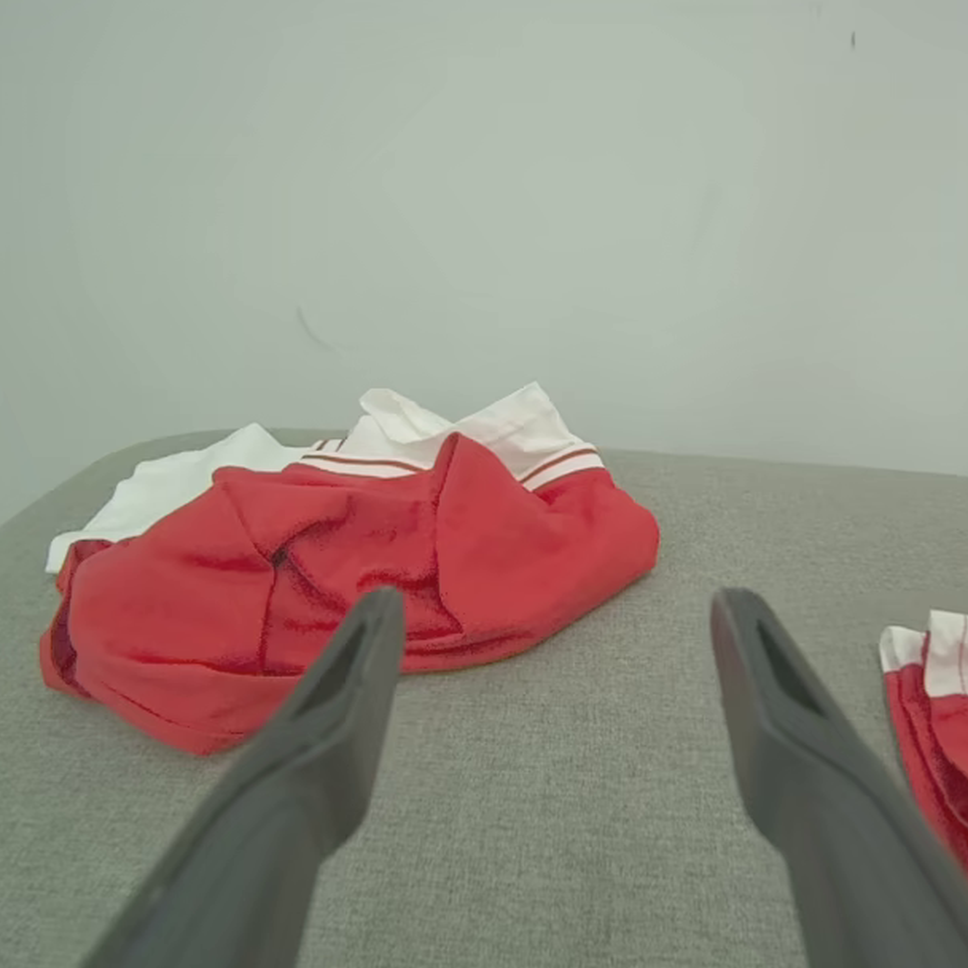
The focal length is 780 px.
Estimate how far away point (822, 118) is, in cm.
51.3
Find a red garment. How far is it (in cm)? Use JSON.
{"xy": [206, 604], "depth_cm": 24.8}
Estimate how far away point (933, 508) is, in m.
0.399
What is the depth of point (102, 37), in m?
0.521
